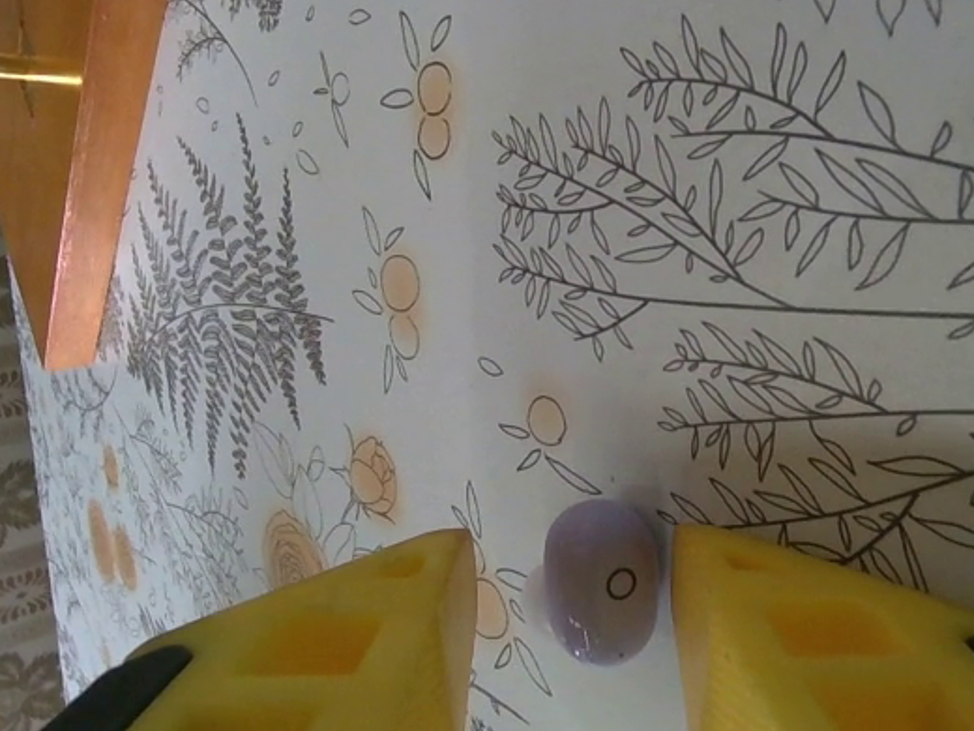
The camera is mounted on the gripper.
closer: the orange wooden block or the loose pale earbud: the loose pale earbud
